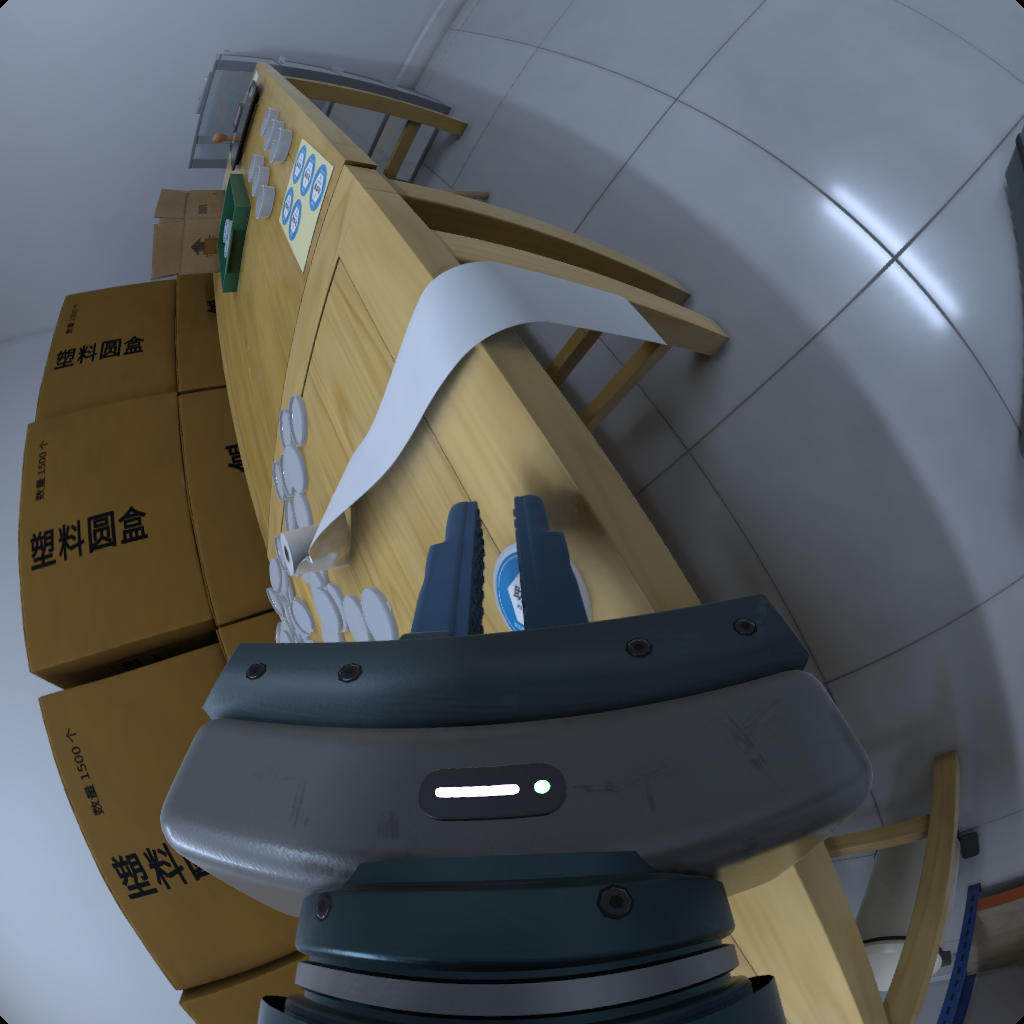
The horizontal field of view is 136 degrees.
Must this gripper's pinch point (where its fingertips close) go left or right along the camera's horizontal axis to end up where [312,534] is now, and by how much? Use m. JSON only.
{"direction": "left", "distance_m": 0.166}

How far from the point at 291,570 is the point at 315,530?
0.042 metres

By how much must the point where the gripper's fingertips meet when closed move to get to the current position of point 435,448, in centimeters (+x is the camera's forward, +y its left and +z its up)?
(6.1, 3.5, 3.7)

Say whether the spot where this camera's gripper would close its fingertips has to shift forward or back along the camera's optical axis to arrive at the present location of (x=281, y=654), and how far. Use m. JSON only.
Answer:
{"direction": "back", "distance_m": 0.090}

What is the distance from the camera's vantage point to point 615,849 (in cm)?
3.8

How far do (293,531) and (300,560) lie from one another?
0.089ft

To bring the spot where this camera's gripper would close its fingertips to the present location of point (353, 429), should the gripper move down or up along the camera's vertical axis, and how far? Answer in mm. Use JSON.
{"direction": "up", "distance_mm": 65}

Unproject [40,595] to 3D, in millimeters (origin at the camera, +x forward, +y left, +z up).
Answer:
(463, 910, -161)

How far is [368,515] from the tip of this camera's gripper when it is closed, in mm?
179

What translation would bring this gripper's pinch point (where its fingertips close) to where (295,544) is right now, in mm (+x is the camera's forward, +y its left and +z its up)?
(167, 176, -24)

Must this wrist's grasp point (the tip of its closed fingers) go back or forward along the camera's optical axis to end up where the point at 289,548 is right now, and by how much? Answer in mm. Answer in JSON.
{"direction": "forward", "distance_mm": 163}

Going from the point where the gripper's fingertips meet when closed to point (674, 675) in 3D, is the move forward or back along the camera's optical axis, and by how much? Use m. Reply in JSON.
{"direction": "back", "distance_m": 0.102}

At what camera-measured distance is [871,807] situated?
0.606 meters

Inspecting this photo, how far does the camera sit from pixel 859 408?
0.586 meters

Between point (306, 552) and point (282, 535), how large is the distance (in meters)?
0.029

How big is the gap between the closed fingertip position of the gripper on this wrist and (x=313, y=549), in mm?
210

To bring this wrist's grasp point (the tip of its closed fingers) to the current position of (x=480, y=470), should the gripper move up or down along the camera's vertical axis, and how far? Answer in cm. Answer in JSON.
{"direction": "up", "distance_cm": 2.3}

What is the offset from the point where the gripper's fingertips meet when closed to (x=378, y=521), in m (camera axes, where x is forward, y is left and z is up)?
(0.135, 0.090, -0.003)

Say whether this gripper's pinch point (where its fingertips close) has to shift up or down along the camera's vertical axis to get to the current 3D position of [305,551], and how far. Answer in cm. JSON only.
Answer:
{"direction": "down", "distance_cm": 3.0}

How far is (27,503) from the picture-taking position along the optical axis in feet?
1.661
